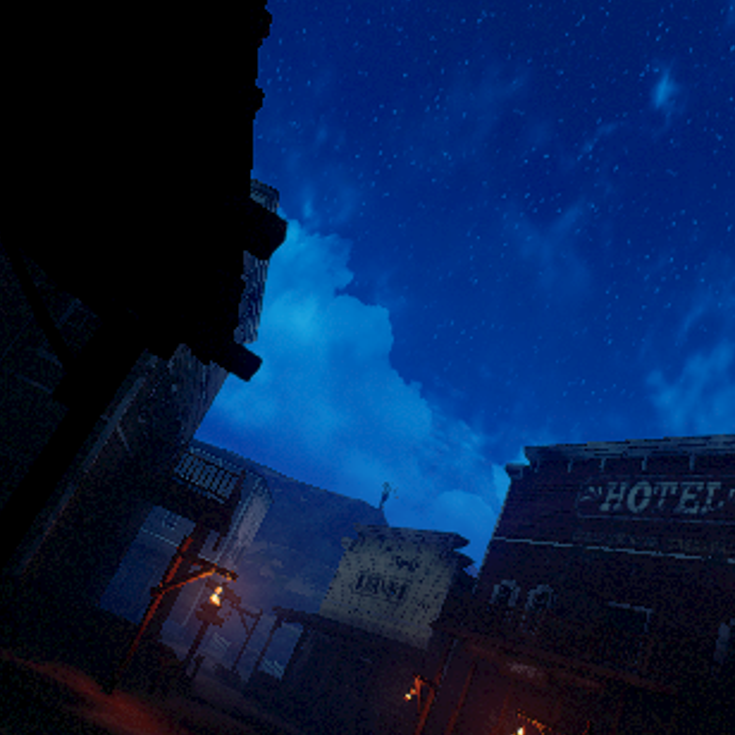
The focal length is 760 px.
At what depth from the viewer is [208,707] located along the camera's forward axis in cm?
2317

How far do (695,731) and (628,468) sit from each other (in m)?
8.92

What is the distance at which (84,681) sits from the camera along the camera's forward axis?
1732cm

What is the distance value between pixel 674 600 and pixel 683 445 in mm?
5047

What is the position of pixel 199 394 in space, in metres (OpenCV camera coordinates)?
(-6.16, 0.91, 29.18)

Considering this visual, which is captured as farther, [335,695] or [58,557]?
[335,695]

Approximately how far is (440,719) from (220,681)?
11.6 metres

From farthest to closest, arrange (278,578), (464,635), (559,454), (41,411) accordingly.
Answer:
(278,578)
(559,454)
(464,635)
(41,411)

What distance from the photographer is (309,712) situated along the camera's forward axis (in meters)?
32.1

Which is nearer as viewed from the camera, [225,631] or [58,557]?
[58,557]

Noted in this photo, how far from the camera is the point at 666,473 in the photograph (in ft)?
83.1

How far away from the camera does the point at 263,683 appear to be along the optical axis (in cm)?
3649

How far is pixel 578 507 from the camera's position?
92.2 ft

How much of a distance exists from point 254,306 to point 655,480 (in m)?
16.0

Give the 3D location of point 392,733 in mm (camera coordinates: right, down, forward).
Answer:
(927, 11797, 26157)

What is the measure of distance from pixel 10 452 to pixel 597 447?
19.5 m

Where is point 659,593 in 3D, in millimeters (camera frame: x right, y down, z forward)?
(8872, 6723, 23208)

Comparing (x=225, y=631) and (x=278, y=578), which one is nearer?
(x=225, y=631)

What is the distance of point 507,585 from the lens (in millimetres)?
29105

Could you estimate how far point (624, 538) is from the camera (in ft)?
83.7

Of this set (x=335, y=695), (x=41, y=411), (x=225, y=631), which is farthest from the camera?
(x=225, y=631)

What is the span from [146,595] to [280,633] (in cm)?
1981

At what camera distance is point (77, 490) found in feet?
61.8
